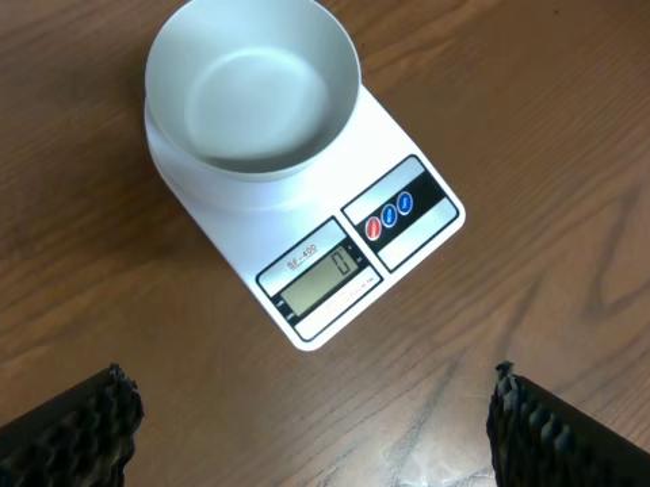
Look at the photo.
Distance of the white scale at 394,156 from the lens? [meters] 0.309 meters
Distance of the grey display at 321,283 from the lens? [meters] 0.291 meters
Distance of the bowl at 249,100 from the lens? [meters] 0.286 meters
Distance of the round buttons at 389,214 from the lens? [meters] 0.304 meters
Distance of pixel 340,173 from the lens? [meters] 0.302 meters
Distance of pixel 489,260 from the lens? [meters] 0.321 meters
